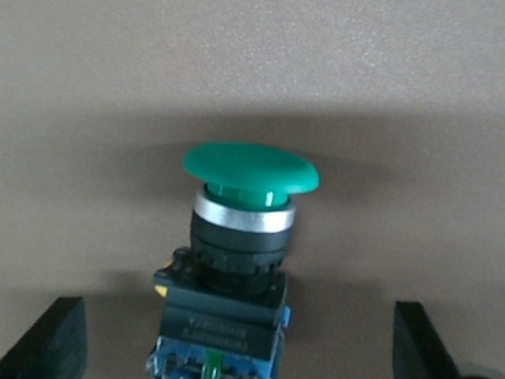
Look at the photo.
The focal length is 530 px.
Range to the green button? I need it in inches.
5.7
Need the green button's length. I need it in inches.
1.5
